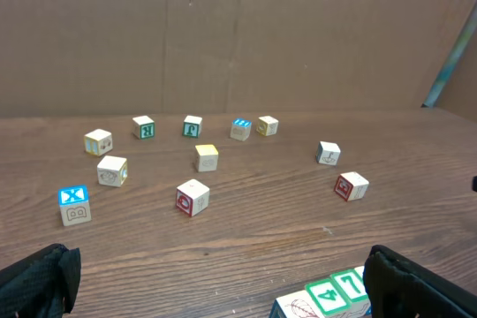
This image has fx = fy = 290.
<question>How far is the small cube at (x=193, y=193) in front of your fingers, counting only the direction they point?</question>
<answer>23 cm</answer>
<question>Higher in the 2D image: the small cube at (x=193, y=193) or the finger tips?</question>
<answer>the small cube at (x=193, y=193)</answer>
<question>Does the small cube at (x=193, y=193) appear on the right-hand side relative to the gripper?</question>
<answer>no</answer>
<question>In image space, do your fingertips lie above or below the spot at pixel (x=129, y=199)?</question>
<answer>below</answer>
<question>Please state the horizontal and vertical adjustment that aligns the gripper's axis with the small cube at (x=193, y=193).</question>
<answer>left by 2 cm, down by 12 cm</answer>
